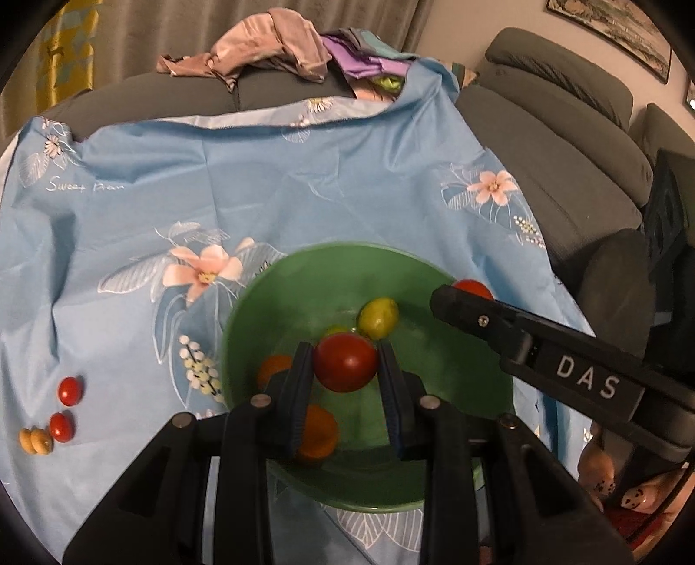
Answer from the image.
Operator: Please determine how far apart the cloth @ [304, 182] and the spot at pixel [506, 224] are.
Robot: They're about 36.8 centimetres apart.
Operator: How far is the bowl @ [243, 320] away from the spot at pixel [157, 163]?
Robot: It comes to 40.9 centimetres.
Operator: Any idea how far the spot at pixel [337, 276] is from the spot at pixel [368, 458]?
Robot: approx 15.7 centimetres
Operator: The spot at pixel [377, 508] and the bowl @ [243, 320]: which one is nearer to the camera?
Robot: The spot at pixel [377, 508] is closer to the camera.
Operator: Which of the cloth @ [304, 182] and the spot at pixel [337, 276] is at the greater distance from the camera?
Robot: I'd go with the cloth @ [304, 182].
